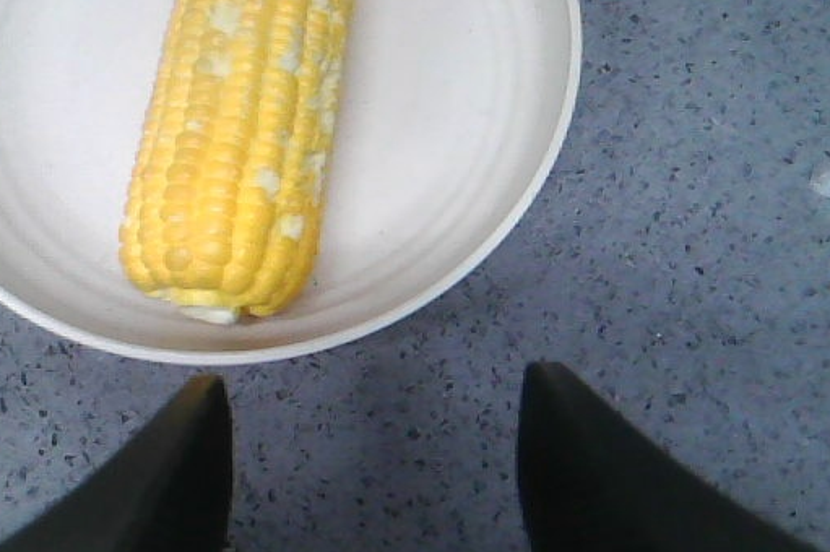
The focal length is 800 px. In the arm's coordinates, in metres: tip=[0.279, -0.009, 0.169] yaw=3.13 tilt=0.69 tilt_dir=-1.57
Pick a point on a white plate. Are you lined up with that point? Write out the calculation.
White plate: at (523, 190)
Going straight down, the gripper lands at: (366, 443)
Error right in the image ≈ 0.039 m
Error up in the image ≈ 0.062 m
Image right, in the arm's axes = (cos(yaw), sin(yaw)) = (cos(3.13), sin(3.13)) = (-1.000, 0.012)
Image up, in the arm's axes = (-sin(yaw), cos(yaw)) = (-0.012, -1.000)
Move = error right · image right + error up · image up = 0.039 · (-1.000, 0.012) + 0.062 · (-0.012, -1.000) = (-0.040, -0.062) m
New position = tip + move = (0.279, -0.009) + (-0.040, -0.062) = (0.239, -0.071) m
Distance to move = √((-0.040)² + (-0.062)²) = 0.074 m
Lined up (within 0.02 m)? 0.074 ≥ 0.02, so no
